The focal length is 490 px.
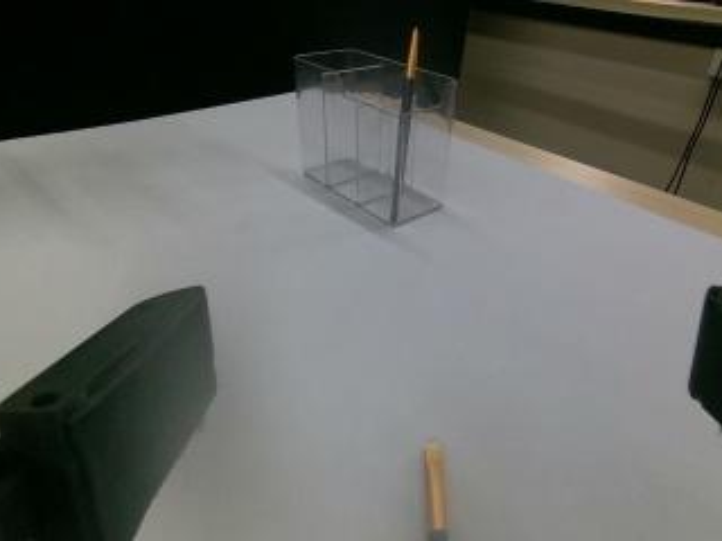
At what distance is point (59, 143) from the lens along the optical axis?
50.3 cm

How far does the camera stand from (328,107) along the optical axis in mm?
378

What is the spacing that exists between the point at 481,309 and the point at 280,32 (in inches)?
34.52

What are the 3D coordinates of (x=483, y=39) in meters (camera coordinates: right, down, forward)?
(0.409, -0.766, 1.587)

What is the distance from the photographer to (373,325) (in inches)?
10.81

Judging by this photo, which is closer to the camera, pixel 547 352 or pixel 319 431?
pixel 319 431

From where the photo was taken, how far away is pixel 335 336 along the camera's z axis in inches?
10.50

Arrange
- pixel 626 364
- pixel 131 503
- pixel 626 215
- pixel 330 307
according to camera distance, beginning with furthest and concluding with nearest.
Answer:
1. pixel 626 215
2. pixel 330 307
3. pixel 626 364
4. pixel 131 503

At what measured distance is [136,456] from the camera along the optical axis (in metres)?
0.064

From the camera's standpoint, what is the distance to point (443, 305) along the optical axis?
0.289m

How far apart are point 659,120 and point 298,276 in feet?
4.542

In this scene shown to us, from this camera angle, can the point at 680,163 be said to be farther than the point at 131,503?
Yes

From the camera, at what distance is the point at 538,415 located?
0.723 ft

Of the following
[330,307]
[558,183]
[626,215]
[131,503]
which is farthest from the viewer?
[558,183]

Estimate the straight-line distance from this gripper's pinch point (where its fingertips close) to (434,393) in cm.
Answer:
13.4

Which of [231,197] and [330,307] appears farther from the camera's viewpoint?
[231,197]

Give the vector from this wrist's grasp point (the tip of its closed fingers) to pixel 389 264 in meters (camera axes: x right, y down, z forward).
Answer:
(0.000, -0.012, 0.213)

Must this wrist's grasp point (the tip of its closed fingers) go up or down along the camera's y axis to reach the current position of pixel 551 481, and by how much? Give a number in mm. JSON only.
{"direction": "down", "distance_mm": 78}

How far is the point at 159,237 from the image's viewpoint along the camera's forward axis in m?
0.353

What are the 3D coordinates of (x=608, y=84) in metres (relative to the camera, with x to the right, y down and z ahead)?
(0.718, -0.542, 1.359)

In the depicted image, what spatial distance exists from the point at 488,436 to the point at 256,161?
0.347 metres

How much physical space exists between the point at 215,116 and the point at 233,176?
0.176 m

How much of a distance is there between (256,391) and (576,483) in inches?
5.81

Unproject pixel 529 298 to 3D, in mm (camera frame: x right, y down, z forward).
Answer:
(104, 17, 294)

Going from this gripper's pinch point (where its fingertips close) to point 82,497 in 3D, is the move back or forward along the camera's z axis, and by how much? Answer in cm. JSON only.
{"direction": "back", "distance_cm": 5.8}

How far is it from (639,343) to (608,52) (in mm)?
1370

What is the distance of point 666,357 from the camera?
250mm
